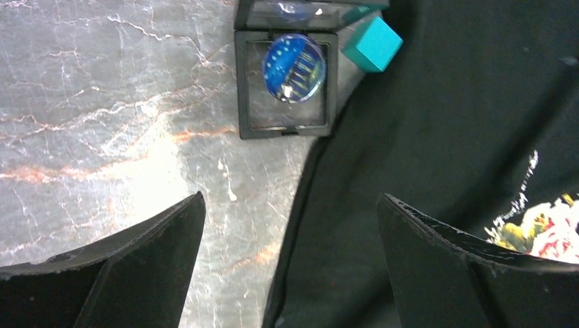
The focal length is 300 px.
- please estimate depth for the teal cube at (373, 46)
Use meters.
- 0.191 m
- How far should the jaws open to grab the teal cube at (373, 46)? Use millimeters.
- 32 mm
